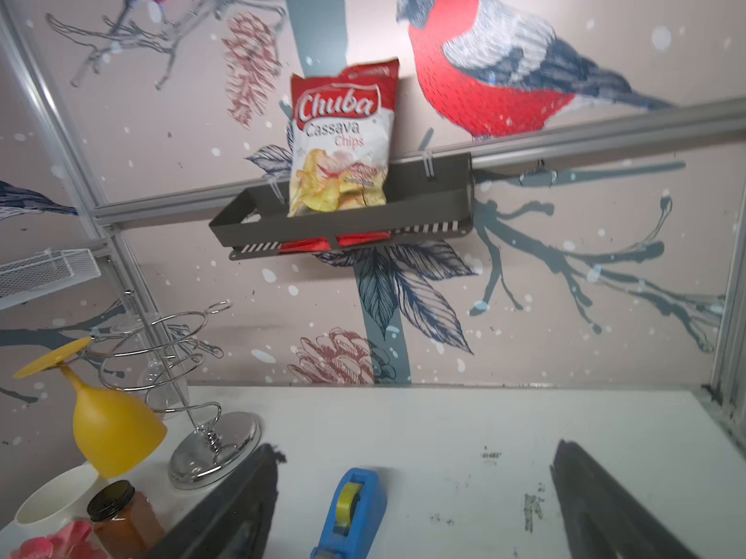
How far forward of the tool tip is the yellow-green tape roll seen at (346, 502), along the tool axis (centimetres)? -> ~18 cm
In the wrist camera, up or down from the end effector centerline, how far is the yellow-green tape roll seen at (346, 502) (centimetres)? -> 33 cm down
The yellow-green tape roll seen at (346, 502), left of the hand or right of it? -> left
